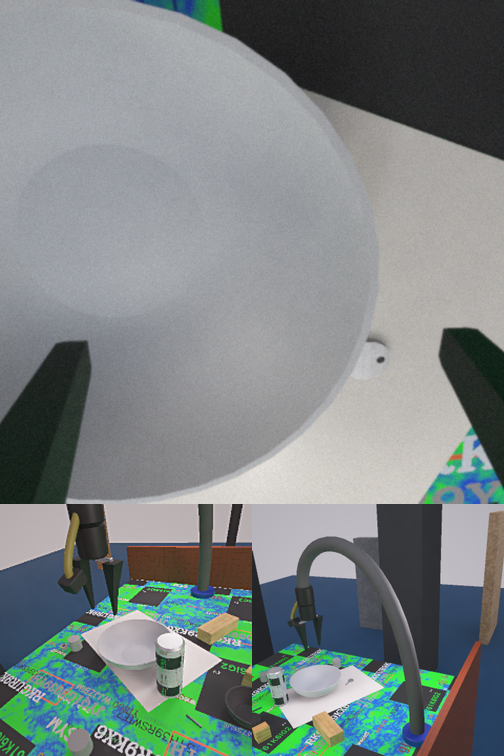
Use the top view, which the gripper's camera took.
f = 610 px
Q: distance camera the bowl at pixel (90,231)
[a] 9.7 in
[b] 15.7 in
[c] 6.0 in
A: a
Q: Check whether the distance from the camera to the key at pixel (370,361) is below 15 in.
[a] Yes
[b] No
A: a
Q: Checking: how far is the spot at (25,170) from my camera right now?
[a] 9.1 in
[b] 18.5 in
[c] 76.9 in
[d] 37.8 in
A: a
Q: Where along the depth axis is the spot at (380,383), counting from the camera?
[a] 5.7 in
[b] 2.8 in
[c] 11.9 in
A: c
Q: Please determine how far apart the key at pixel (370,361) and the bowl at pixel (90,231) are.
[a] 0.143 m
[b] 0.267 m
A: a
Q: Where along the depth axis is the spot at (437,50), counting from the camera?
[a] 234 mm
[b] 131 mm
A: a
